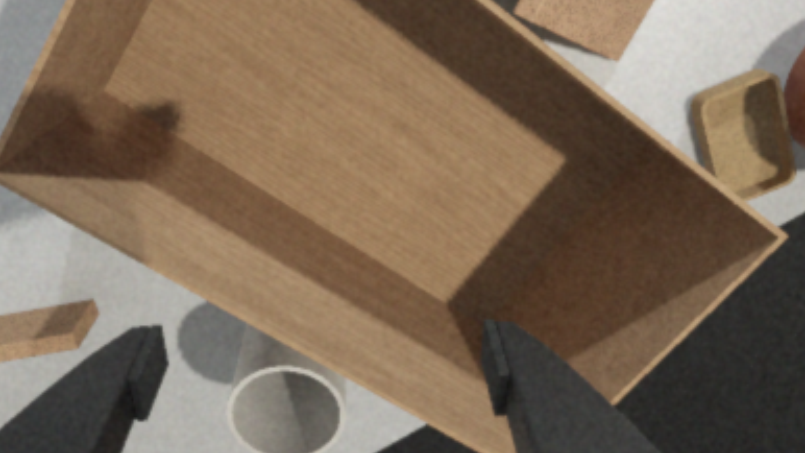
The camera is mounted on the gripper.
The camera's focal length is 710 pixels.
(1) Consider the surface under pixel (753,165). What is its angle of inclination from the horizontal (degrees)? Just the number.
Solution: 0
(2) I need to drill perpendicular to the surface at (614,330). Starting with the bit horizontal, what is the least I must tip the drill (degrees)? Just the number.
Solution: 0
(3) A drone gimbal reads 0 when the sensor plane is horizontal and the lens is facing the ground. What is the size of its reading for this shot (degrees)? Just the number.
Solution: 23
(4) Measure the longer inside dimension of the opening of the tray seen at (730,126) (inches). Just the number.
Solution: 2.7
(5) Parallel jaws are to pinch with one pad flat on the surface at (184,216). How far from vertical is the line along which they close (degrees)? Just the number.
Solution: 90
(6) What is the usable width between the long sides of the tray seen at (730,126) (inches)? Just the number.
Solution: 1.6
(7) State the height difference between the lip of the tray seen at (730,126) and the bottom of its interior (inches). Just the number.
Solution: 0.5
